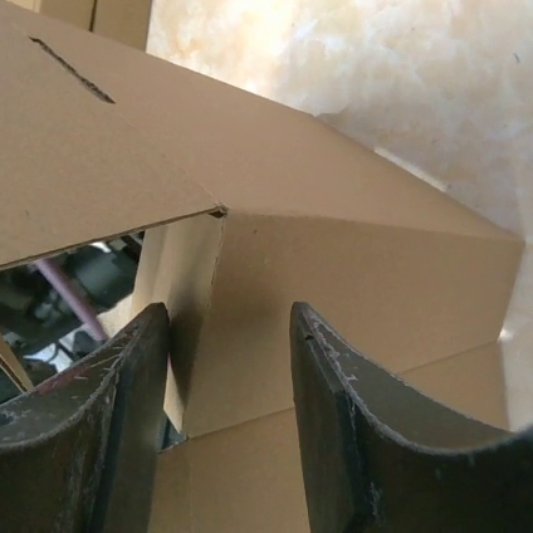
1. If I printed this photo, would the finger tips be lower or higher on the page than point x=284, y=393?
higher
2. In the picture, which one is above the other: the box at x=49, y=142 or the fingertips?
the box at x=49, y=142
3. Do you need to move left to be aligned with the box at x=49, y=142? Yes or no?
yes
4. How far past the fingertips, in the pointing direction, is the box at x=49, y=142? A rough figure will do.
1 in
